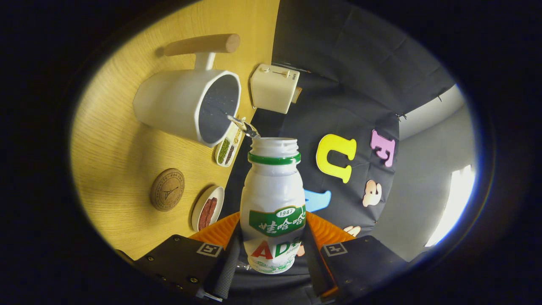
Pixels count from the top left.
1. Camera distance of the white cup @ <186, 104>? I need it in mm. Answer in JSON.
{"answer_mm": 78}
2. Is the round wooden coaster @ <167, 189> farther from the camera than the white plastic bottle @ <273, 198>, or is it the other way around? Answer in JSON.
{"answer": "round wooden coaster"}
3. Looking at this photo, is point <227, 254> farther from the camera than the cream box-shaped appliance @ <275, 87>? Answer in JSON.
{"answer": false}
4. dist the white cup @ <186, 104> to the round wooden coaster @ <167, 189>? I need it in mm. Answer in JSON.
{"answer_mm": 191}
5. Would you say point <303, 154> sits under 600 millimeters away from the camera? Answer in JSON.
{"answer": false}
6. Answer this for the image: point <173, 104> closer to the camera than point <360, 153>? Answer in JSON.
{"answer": true}
